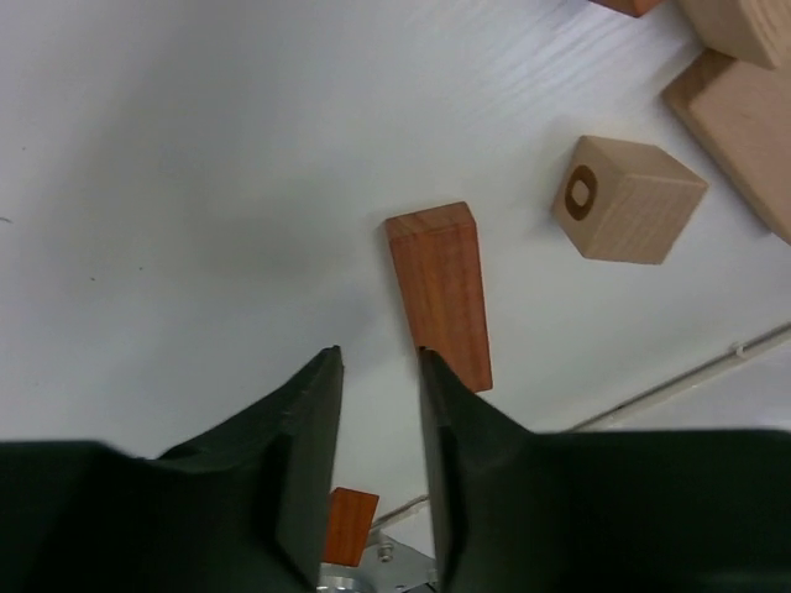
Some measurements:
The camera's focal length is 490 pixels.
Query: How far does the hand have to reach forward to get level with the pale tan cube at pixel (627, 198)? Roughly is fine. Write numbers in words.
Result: three centimetres
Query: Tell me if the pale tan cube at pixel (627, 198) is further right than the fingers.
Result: yes
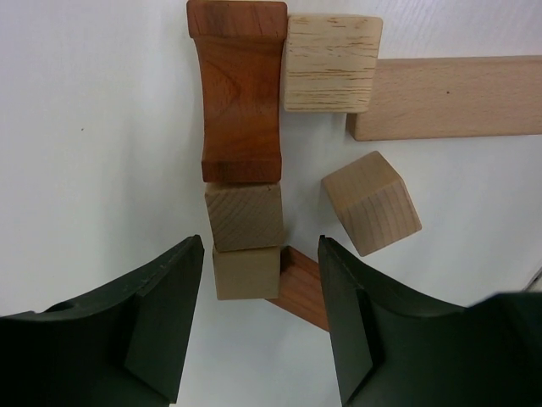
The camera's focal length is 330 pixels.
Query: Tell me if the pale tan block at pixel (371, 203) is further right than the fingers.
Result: yes
